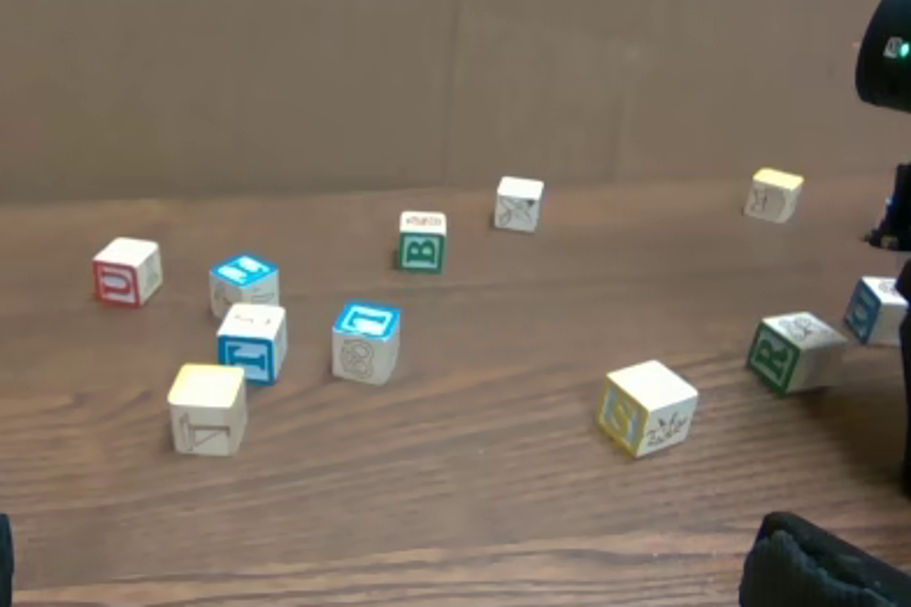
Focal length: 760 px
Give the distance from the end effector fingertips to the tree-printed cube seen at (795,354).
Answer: 371 mm.
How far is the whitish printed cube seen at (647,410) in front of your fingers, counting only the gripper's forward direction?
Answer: 209 mm.
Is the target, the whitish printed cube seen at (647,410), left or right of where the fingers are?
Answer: Right.
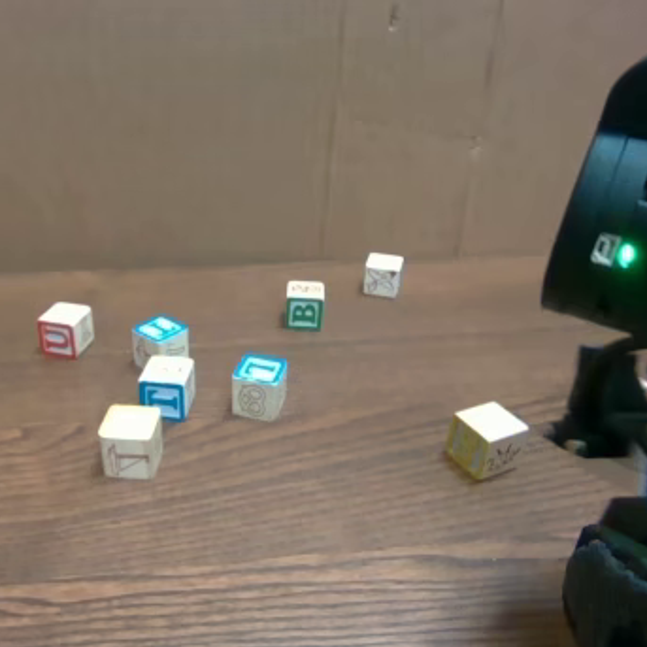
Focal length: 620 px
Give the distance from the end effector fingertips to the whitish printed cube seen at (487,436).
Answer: 283 mm.
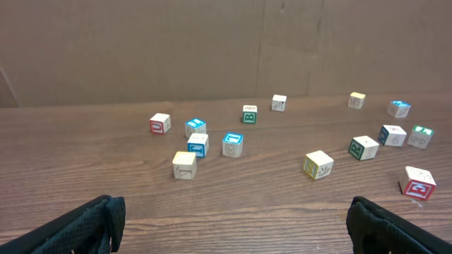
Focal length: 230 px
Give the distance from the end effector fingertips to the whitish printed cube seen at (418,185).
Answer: 348 mm.
